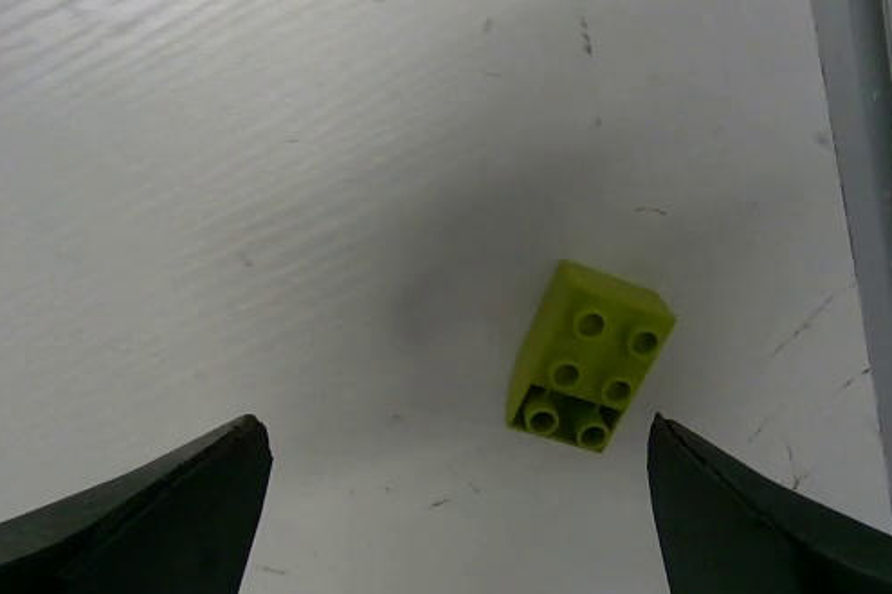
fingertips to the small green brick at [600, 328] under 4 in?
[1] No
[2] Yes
[2] Yes

